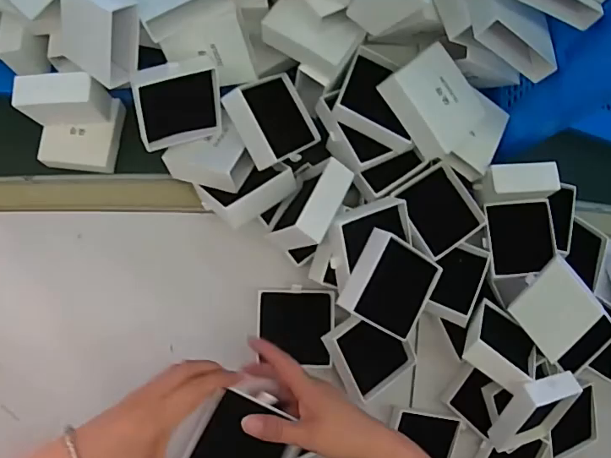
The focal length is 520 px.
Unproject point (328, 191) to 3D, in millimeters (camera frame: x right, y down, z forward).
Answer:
(24, -37, 521)

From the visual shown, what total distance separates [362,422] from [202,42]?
40.2 cm

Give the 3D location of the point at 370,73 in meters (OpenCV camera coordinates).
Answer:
(0.079, -0.171, 0.559)

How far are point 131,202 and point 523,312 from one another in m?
0.479

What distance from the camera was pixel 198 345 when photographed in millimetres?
591

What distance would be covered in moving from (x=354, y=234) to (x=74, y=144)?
348 mm

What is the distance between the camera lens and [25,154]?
576mm

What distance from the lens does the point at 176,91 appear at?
0.521m

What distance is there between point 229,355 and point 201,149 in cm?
24.2

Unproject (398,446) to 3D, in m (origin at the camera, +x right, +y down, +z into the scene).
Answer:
(0.084, 0.171, 0.396)

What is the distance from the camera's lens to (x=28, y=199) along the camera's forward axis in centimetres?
57.6

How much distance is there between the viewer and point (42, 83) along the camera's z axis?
0.494m

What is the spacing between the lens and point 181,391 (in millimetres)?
374

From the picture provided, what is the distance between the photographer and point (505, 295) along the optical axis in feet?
1.963

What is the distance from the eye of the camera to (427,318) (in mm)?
630

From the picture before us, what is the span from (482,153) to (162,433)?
1.446 feet

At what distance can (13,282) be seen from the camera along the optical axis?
566 millimetres
